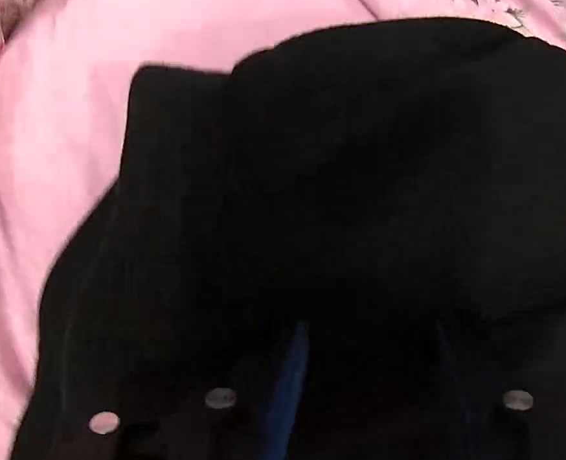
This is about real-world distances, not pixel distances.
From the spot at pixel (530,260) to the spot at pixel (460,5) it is 129 millimetres.
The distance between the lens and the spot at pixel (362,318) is 116 millimetres.
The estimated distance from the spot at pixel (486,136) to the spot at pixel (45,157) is 172 millimetres.
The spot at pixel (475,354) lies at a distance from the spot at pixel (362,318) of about 37 millimetres.
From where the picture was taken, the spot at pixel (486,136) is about 112 millimetres away.
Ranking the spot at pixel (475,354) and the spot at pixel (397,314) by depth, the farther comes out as the spot at pixel (397,314).
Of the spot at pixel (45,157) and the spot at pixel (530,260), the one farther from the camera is the spot at pixel (45,157).
